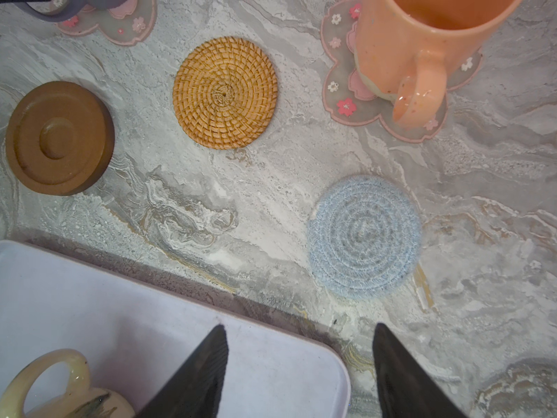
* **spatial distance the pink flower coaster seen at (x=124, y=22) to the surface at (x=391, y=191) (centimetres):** 32.4
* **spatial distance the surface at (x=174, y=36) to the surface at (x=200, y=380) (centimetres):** 29.5
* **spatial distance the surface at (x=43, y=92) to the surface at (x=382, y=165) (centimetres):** 35.2
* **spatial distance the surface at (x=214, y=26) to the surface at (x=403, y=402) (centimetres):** 31.2
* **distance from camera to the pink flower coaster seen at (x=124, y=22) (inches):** 10.3
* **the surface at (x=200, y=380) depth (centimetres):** 7.6
